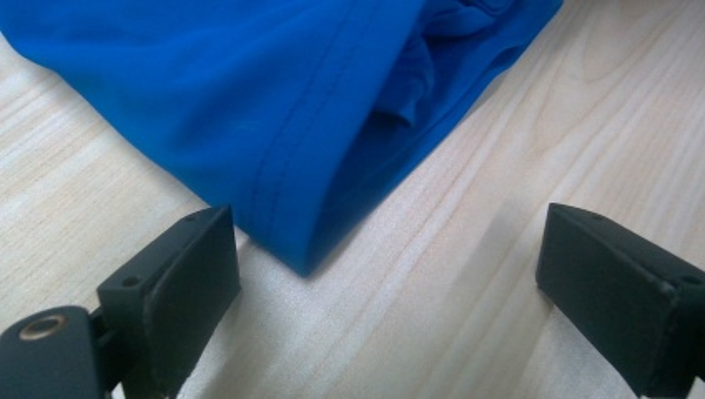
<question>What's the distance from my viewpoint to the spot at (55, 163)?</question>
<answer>116 mm</answer>
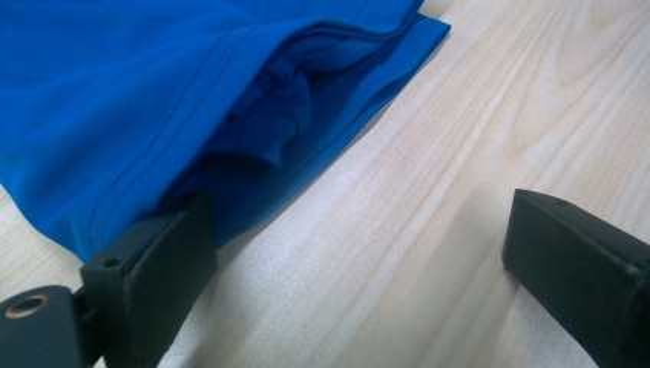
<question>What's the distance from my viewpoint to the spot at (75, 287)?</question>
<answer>96 mm</answer>
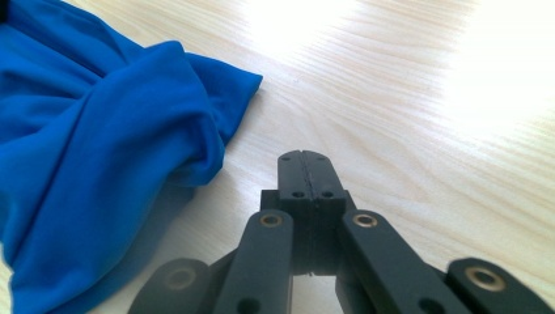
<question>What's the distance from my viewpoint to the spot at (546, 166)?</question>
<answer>162 mm</answer>
